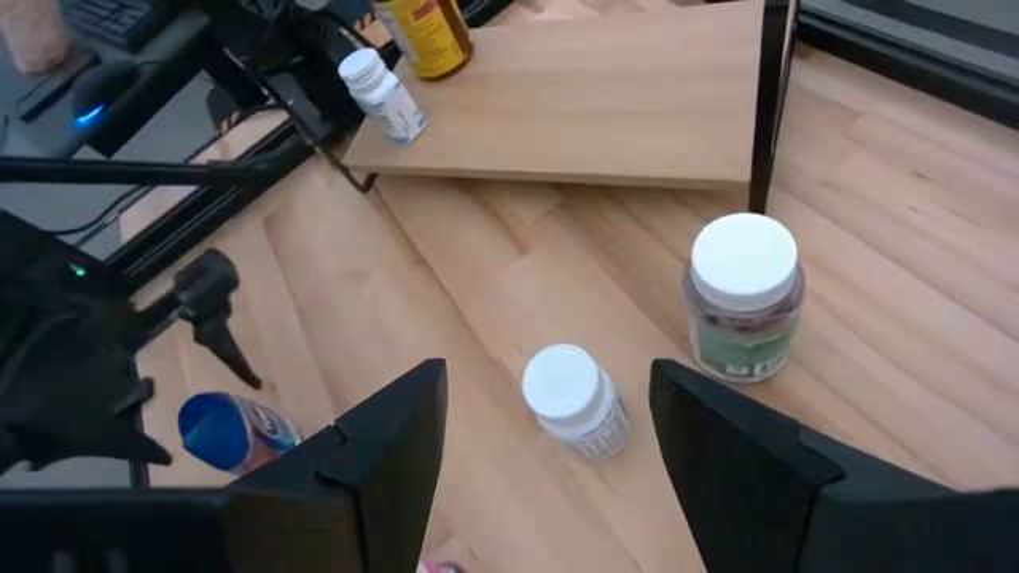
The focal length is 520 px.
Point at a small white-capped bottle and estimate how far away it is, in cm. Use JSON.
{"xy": [376, 88], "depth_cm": 46.6}
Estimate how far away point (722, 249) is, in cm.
26.7
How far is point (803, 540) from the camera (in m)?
0.062
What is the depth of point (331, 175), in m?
0.614
